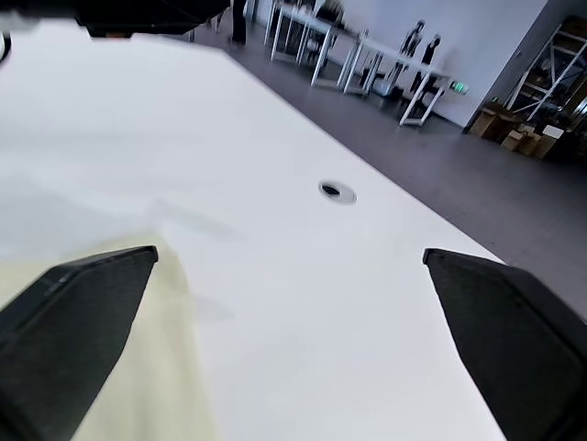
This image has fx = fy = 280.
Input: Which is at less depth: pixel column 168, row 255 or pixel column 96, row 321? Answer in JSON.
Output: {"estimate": "pixel column 96, row 321"}
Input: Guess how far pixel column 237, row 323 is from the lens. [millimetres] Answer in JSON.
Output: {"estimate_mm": 205}
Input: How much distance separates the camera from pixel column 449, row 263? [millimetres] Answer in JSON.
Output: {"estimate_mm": 88}
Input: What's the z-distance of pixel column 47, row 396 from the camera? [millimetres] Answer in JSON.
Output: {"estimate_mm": 53}
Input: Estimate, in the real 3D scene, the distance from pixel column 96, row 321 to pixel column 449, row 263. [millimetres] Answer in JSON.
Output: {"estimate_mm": 101}
